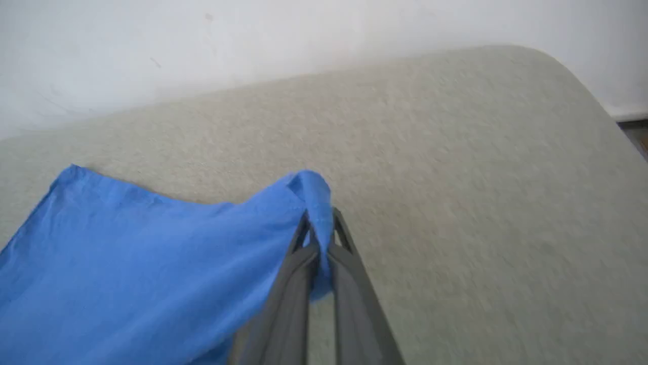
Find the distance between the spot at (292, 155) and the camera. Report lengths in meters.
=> I'd say 0.252 m.
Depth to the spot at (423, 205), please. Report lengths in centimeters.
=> The depth is 20.4 cm.
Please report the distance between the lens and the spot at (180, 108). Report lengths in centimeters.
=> Estimated at 34.3 cm.
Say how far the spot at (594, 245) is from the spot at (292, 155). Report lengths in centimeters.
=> Somewhere around 25.4 cm.
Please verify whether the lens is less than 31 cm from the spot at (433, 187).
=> yes
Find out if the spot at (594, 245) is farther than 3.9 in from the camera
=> yes
